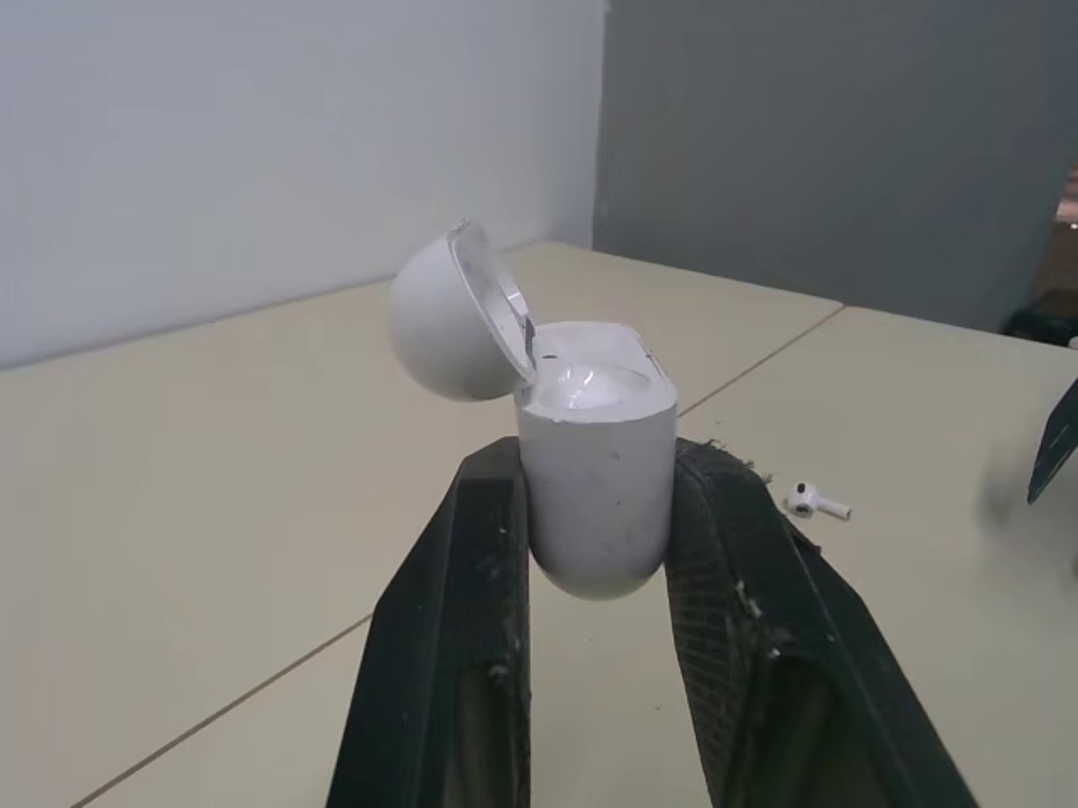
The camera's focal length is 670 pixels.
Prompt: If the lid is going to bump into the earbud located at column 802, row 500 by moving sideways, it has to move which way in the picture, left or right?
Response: Right.

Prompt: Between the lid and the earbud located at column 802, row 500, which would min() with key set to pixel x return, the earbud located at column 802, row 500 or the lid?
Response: The lid.

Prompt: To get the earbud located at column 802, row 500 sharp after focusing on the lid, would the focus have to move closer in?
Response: No.

